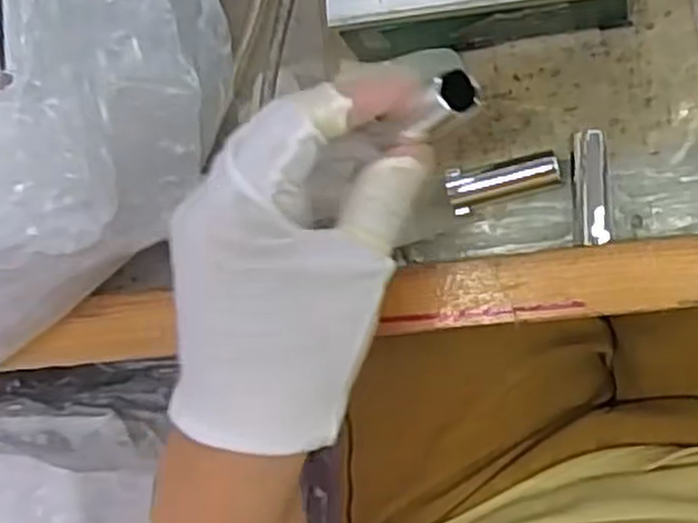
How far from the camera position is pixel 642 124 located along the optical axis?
335mm

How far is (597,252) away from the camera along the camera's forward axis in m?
0.322

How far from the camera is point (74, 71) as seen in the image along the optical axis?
0.932 ft

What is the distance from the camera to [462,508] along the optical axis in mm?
413

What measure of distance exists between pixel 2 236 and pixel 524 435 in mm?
263

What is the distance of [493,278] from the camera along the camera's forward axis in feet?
1.094

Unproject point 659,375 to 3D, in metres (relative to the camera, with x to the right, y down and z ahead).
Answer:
(0.167, 0.061, 0.420)

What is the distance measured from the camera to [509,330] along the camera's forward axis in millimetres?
424

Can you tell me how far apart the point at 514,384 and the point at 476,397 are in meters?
0.022

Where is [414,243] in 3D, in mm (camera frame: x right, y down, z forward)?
(31, -8, 364)

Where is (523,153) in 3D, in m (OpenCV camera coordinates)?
(0.079, -0.048, 0.352)

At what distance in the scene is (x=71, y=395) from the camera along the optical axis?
52.3 centimetres

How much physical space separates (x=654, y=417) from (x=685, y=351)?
0.141 ft

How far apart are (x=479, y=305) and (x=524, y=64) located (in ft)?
0.363

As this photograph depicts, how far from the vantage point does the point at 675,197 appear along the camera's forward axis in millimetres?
333

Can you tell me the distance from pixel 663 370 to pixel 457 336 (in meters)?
0.113

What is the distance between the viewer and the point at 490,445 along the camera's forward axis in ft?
1.392

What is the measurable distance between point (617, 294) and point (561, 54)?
11.1cm
